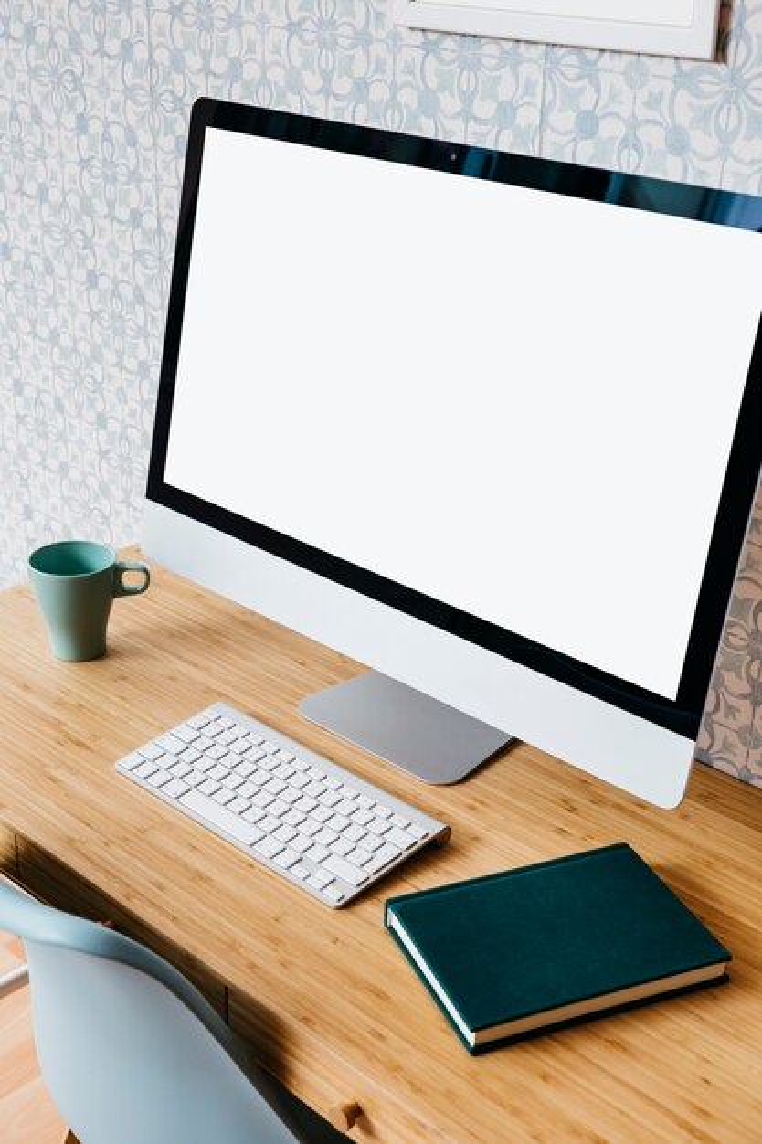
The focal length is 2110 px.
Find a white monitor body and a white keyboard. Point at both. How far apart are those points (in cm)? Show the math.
White monitor body: pixel (428, 658), depth ≈ 179.6 cm
White keyboard: pixel (282, 803), depth ≈ 176.8 cm
Gap in the image plane ≈ 17.2 cm
Depth gap = 179.6 - 176.8 = 2.8 cm
Distance = √(gap in the image plane² + depth gap²) = √(17.2² + 2.8²) = 17.4 cm
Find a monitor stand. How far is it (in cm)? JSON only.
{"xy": [404, 726], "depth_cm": 189.5}
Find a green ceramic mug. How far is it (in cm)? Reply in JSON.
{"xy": [81, 594], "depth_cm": 194.3}
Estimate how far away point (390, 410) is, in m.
1.77
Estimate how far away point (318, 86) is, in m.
2.06
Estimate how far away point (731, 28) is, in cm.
172.8
